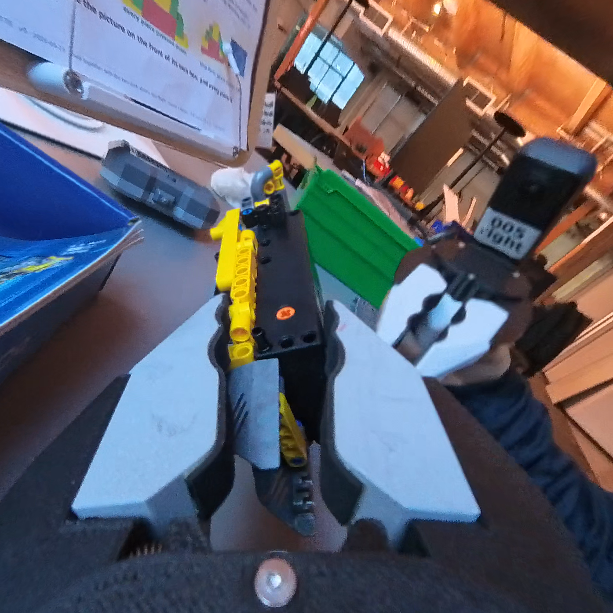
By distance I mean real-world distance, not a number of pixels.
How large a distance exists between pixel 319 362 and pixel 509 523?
69mm

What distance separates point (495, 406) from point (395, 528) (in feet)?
1.045

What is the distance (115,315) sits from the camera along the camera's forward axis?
20.6 cm

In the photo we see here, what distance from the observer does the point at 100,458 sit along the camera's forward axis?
65 mm

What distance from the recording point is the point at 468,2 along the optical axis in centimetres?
541.7

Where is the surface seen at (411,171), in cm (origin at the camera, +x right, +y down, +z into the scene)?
(42.3, -55.0, 157.0)

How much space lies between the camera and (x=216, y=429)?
0.074 m

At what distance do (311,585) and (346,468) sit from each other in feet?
0.078

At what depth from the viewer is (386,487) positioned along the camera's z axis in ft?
0.213

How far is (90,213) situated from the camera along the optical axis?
0.605ft

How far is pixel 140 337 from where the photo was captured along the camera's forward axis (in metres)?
0.207

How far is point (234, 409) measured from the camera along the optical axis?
11.1cm

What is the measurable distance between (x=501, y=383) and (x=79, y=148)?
440 mm

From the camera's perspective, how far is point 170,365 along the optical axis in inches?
3.63

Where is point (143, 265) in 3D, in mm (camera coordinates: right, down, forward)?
(-125, -30, 261)

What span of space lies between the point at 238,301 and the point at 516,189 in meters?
0.217

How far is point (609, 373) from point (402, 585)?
21.825ft

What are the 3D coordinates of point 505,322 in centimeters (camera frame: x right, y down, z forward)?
(12.6, 1.2, 23.9)
